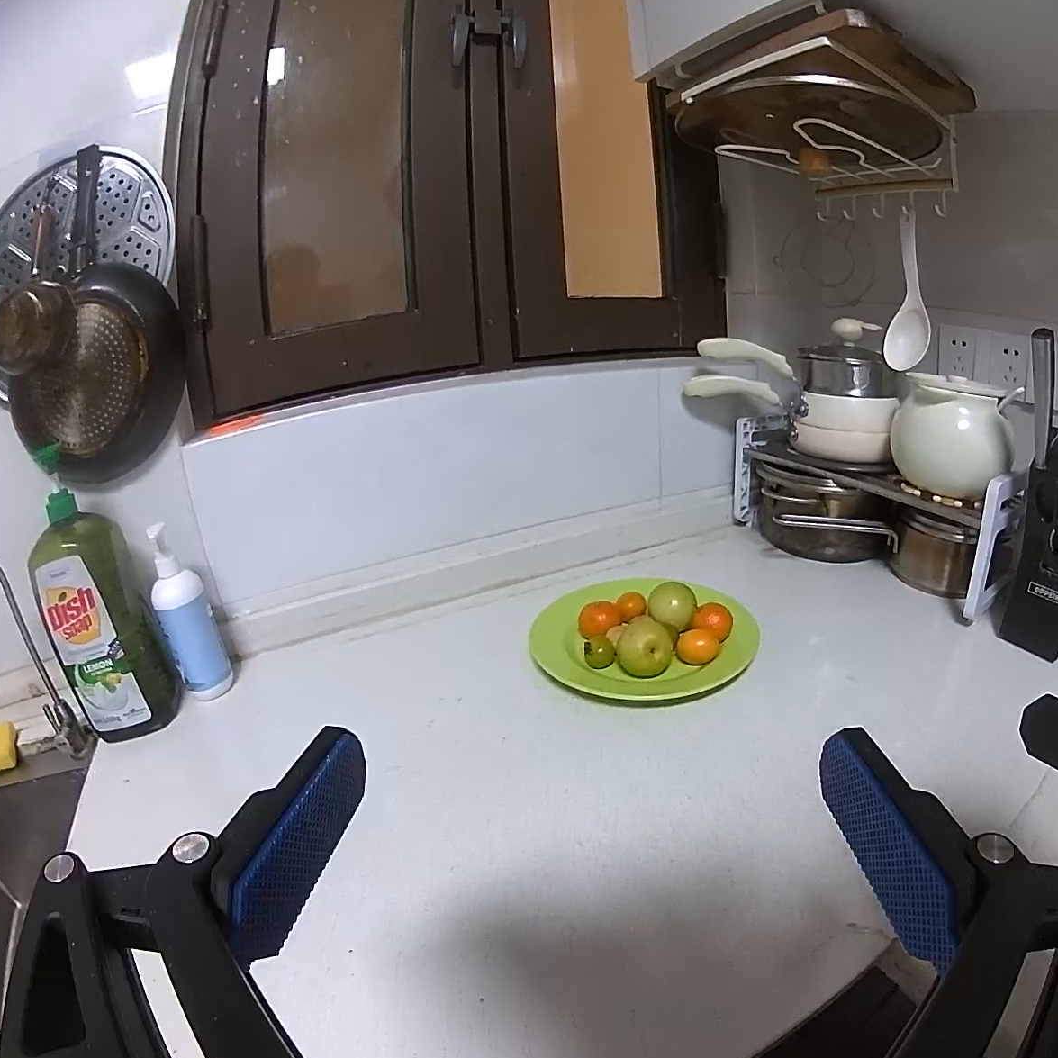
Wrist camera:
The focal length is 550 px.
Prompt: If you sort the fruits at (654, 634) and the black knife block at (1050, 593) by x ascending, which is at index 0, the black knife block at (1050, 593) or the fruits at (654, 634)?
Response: the fruits

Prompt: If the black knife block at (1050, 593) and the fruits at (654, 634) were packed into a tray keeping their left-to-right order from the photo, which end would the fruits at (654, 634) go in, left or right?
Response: left

